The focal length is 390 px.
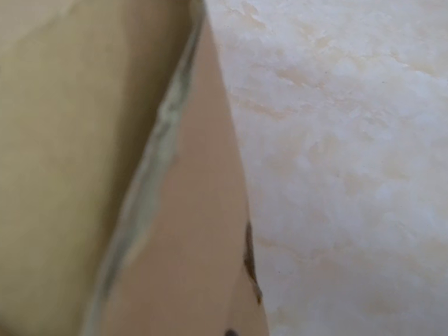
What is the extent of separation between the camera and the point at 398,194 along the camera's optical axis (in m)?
0.382

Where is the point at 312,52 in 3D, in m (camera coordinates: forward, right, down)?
(0.451, 0.102, -0.127)

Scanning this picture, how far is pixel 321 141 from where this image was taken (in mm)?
404

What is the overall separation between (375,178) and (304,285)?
0.120 metres

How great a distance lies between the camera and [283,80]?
1.427ft

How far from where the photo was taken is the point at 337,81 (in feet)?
1.425

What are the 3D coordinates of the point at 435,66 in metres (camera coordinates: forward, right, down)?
(0.441, 0.234, -0.108)

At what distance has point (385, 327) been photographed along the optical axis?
0.336 m

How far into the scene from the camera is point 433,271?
35.3 cm

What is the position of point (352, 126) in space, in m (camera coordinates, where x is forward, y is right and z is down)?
(0.411, 0.131, -0.042)

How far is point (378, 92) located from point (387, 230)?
0.472 feet

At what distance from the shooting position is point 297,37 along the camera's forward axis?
0.460m

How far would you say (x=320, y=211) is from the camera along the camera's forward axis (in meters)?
0.375

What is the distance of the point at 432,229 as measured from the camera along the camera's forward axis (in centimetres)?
36.8

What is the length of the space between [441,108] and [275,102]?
0.562 ft
